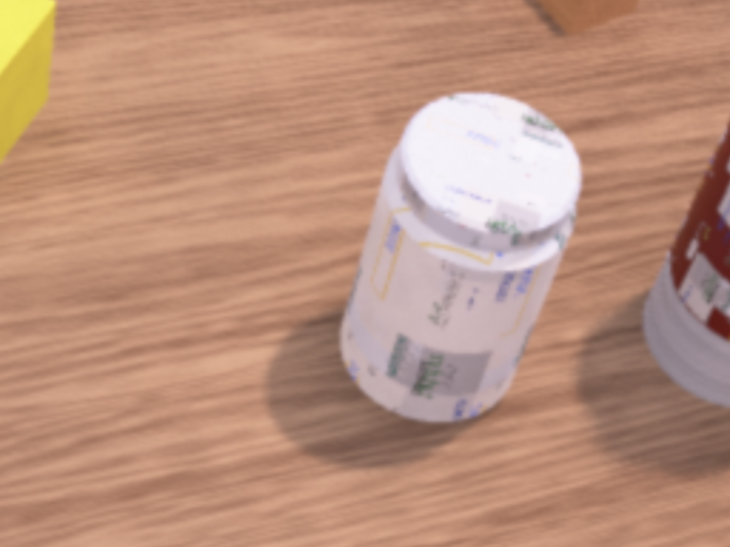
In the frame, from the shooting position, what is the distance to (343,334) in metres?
0.832

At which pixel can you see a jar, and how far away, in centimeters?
(460,257), 74.6 centimeters

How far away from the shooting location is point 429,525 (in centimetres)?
80.1

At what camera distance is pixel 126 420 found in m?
0.808

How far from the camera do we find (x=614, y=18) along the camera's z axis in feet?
3.248
